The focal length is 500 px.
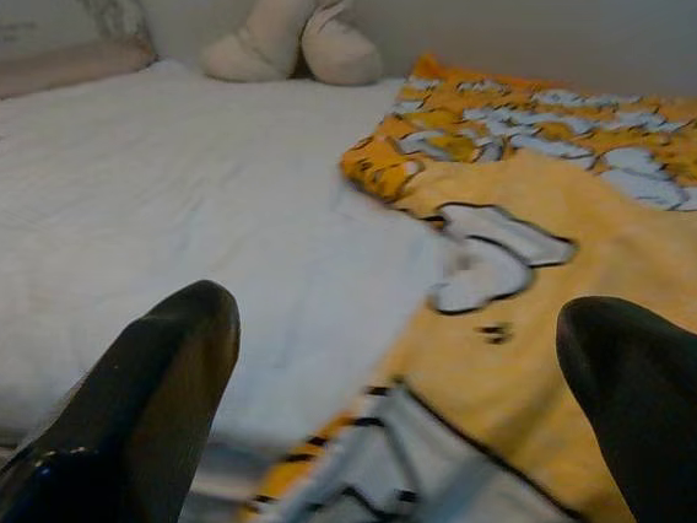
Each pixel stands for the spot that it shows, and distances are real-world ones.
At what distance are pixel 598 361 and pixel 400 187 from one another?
0.503 m

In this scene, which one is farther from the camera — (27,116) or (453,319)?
(27,116)

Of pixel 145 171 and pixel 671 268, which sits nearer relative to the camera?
pixel 671 268

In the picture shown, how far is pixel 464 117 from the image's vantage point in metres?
0.954

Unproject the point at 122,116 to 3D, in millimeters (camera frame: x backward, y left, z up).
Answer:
(-938, 420, 270)

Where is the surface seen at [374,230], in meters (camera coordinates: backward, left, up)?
(-0.522, -0.028, 0.032)

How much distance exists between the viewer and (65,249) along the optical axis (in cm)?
49.4

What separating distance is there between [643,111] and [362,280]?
927mm

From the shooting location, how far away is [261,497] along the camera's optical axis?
323 mm

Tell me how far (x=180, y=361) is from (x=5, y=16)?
133.3 centimetres

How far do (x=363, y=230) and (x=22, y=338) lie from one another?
0.316 m

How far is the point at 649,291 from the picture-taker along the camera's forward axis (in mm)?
336

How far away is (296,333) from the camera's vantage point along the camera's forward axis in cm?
39.8

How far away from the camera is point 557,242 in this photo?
41.0 cm

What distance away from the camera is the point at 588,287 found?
35.2 centimetres

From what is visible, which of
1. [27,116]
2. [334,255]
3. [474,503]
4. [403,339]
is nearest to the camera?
[474,503]

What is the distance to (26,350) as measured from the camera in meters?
0.400

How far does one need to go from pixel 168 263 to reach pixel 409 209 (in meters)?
0.259

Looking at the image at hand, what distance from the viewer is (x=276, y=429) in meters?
0.354

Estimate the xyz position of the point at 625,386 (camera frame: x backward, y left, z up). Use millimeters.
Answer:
(-79, -45, -20)

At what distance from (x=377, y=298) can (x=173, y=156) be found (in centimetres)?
46.3

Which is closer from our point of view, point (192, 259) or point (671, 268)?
point (671, 268)

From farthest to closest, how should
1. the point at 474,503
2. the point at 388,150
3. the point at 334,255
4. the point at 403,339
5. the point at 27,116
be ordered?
the point at 27,116 > the point at 388,150 > the point at 334,255 > the point at 403,339 > the point at 474,503
